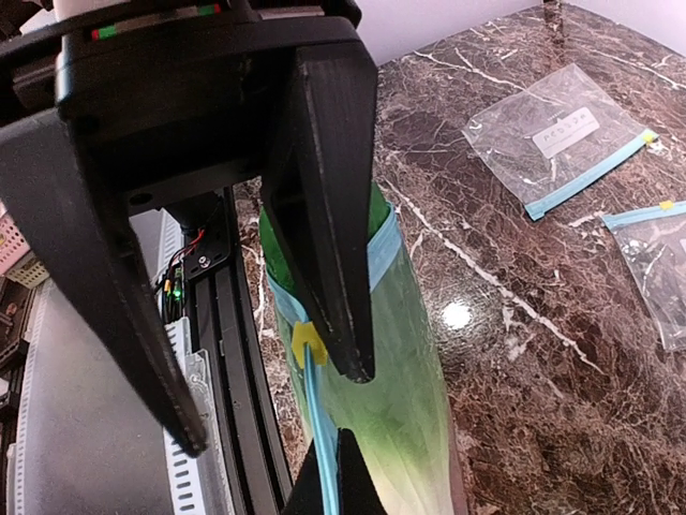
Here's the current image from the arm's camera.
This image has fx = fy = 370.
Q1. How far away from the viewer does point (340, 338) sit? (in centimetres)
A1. I'd estimate 8.4 cm.

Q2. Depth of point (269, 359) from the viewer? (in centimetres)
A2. Its depth is about 31.7 cm.

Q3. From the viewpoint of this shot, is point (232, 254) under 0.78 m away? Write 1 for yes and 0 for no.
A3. 1

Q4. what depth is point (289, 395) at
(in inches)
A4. Close to 11.4 in.

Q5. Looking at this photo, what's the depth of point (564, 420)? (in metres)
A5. About 0.199 m.

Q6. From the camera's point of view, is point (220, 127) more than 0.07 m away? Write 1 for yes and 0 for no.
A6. 1

